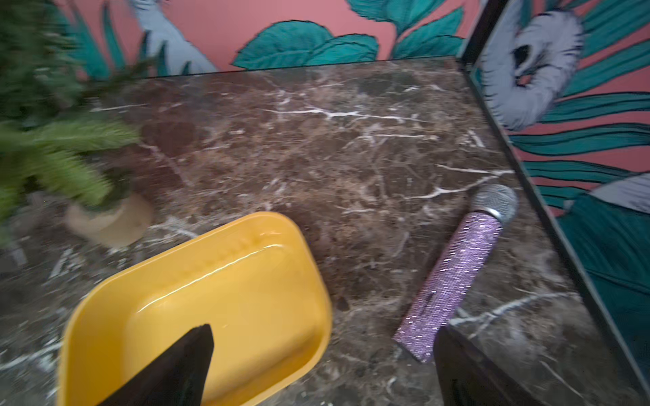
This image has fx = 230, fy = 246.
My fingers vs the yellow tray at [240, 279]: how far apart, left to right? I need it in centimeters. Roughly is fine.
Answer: Left 11 centimeters
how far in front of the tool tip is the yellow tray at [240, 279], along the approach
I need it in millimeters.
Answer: 162 millimeters
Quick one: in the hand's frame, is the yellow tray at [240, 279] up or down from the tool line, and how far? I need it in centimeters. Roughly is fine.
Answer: Down 12 centimeters
